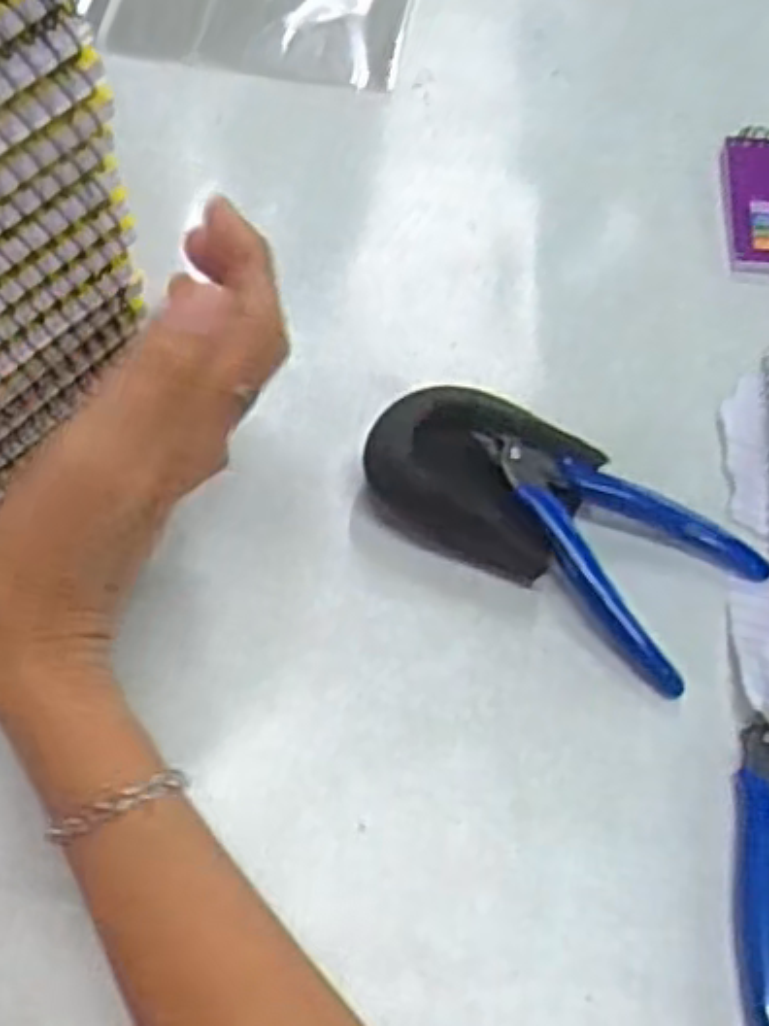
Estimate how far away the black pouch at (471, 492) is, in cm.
43.0
